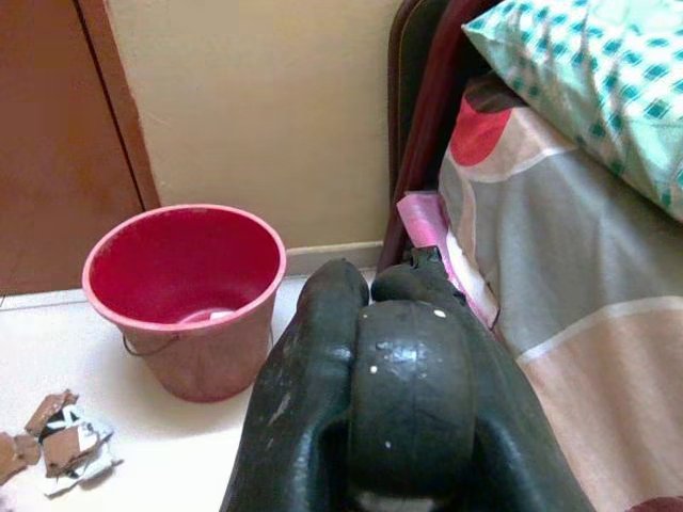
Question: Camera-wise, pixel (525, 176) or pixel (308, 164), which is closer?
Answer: Pixel (525, 176).

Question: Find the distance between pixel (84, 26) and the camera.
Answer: Around 62.2 cm.

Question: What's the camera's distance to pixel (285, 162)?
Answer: Around 83.7 cm.

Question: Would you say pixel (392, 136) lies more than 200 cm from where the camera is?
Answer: No.

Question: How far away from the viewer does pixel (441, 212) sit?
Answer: Around 71.6 cm.

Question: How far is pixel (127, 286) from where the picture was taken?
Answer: Around 76.2 cm.

